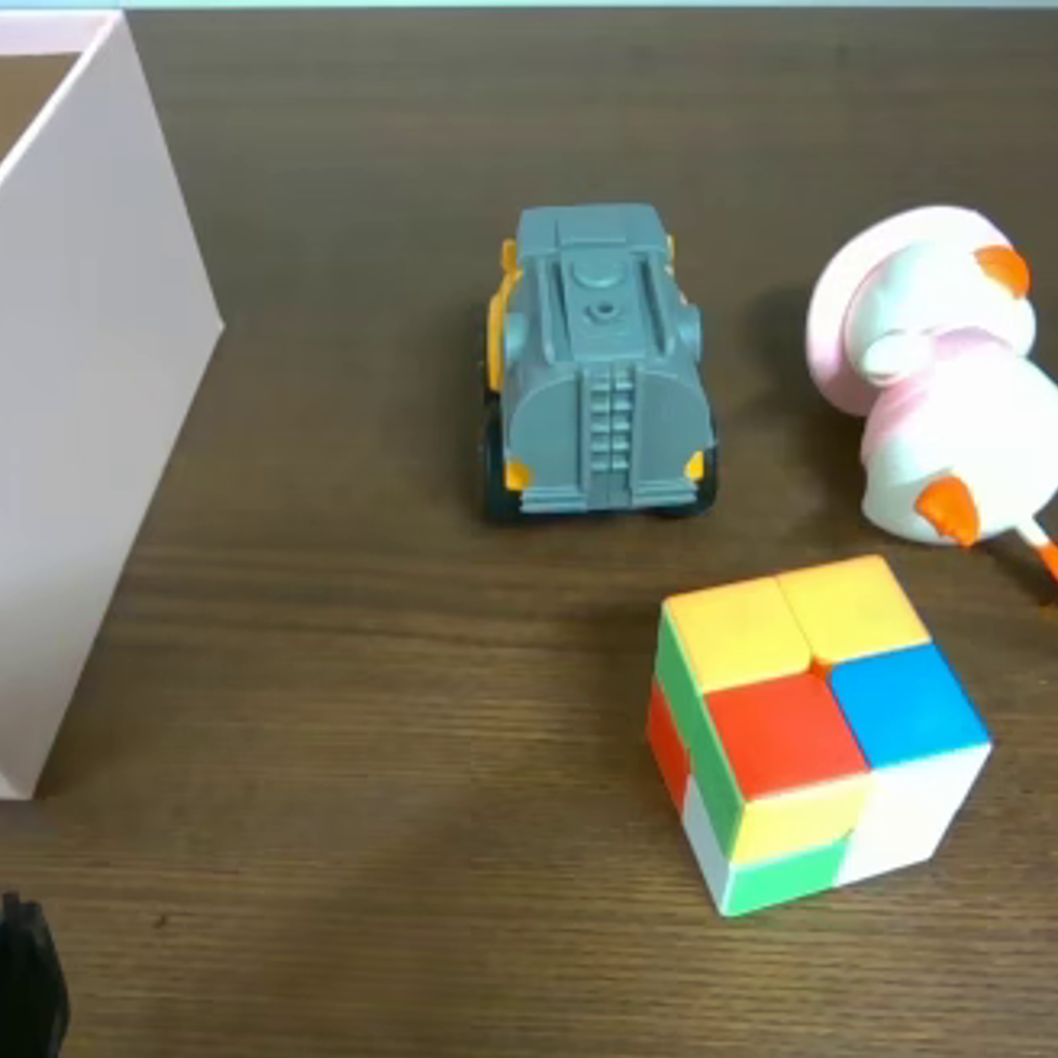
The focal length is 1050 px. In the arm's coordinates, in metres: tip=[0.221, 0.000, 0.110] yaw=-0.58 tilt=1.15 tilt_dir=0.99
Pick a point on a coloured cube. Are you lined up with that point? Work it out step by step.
Coloured cube: at (817, 733)
Going straight down, the gripper lands: below the image
Offset right in the image ≈ 0.047 m
Offset up in the image ≈ 0.071 m
Image right, in the arm's axes = (cos(yaw), sin(yaw)) = (cos(-0.58), sin(-0.58)) = (0.836, -0.548)
Image up, in the arm's axes = (-sin(yaw), cos(yaw)) = (0.548, 0.836)
Move = offset right × image right + offset up × image up = 0.047 × (0.836, -0.548) + 0.071 × (0.548, 0.836) = (0.078, 0.034) m
New position = tip + move = (0.221, 0.000) + (0.078, 0.034) = (0.299, 0.034) m
Distance to move = √(0.078² + 0.034²) = 0.085 m
Lined up (within 0.02 m)? 0.085 ≥ 0.02, so no
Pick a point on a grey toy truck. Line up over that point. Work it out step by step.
Grey toy truck: at (601, 356)
Going straight down, the gripper lands: below the image
Offset right in the image ≈ 0.008 m
Offset up in the image ≈ 0.162 m
Image right, in the arm's axes = (cos(yaw), sin(yaw)) = (cos(-0.58), sin(-0.58)) = (0.836, -0.548)
Image up, in the arm's axes = (-sin(yaw), cos(yaw)) = (0.548, 0.836)
Move = offset right × image right + offset up × image up = 0.008 × (0.836, -0.548) + 0.162 × (0.548, 0.836) = (0.095, 0.131) m
New position = tip + move = (0.221, 0.000) + (0.095, 0.131) = (0.316, 0.131) m
Distance to move = √(0.095² + 0.131²) = 0.162 m
Lined up already (within 0.02 m)? 0.162 ≥ 0.02, so no
